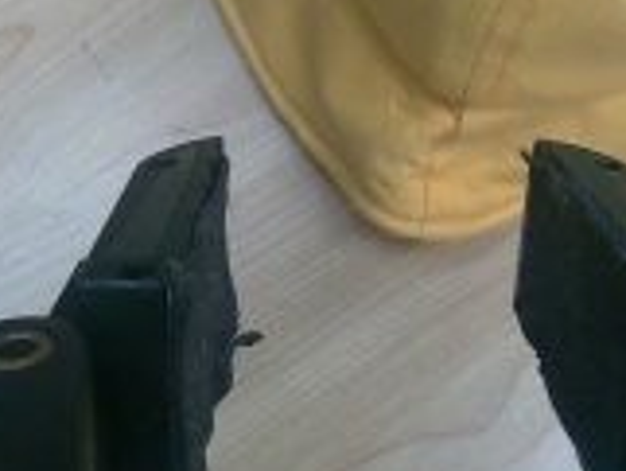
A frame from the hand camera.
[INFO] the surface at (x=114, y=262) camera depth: 8.0 centimeters.
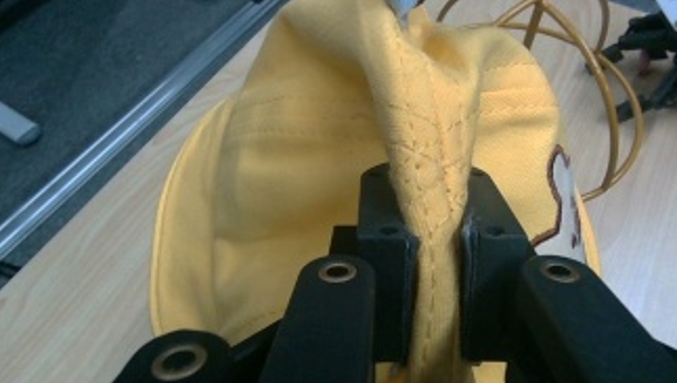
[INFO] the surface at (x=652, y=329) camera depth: 37.5 centimeters.
